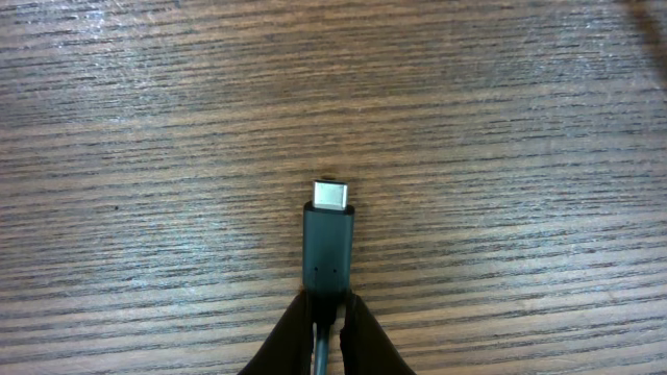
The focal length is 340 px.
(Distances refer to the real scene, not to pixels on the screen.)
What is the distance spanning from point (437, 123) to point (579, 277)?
0.063 meters

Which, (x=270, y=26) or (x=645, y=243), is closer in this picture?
(x=270, y=26)

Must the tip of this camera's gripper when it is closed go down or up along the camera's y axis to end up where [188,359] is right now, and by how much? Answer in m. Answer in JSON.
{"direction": "down", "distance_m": 0.019}

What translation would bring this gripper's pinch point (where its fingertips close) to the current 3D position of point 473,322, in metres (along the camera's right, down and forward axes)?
(0.043, 0.005, 0.005)

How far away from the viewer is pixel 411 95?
0.076m

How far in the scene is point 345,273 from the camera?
0.289 feet

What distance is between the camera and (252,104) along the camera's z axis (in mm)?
76

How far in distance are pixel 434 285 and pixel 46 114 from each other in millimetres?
105

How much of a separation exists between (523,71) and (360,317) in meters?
0.066

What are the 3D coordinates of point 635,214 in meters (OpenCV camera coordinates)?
(0.079, 0.007, 0.087)

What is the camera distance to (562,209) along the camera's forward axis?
86 mm

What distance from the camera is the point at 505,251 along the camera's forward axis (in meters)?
0.091

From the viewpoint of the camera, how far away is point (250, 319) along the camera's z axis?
0.323 feet

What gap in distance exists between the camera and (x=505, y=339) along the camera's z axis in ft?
0.336

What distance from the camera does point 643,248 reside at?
91mm

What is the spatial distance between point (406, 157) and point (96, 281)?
0.297 ft

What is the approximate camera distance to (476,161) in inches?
3.22

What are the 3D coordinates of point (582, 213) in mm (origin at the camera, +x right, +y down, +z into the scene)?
(65, 7, 87)

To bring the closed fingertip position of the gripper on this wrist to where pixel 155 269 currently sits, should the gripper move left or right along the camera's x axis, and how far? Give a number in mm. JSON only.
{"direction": "left", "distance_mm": 47}

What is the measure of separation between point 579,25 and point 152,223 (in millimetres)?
109

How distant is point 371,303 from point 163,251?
59mm

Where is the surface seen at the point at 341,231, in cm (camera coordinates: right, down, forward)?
(0.3, 1.1, 8.4)

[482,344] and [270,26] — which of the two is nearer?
[270,26]

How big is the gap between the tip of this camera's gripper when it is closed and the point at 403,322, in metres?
0.023

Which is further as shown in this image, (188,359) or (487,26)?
(188,359)
